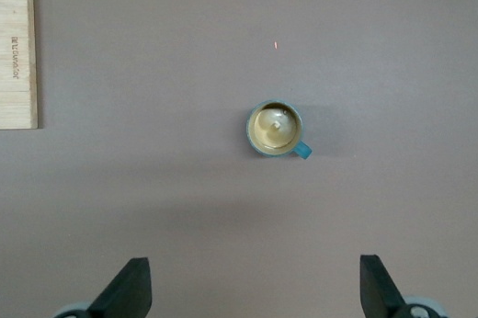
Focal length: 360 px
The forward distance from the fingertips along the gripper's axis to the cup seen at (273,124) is 17.3 inches.
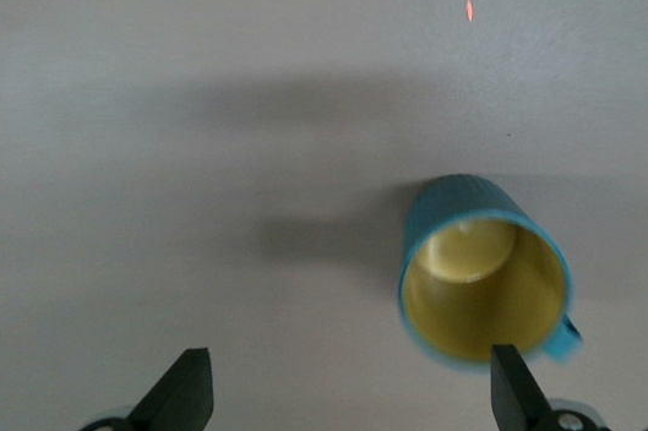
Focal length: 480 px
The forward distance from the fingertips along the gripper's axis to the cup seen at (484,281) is 5.7 inches.
